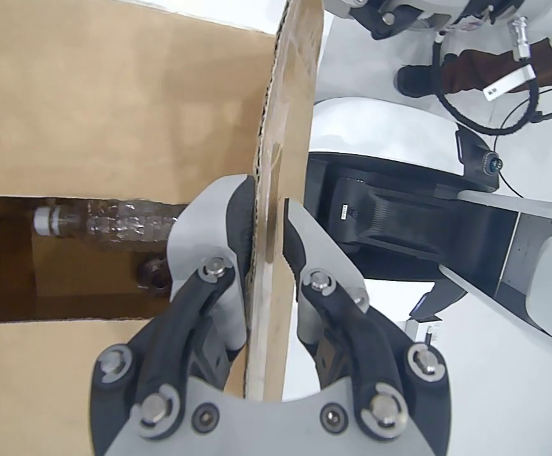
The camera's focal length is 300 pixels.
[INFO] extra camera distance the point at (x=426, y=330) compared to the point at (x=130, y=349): 125.2 centimetres
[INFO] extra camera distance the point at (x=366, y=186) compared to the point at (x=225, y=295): 63.8 centimetres
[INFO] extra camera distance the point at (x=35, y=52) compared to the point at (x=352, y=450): 9.2 centimetres
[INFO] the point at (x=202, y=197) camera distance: 11.6 centimetres
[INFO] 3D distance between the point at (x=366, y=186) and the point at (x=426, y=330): 91.8 centimetres
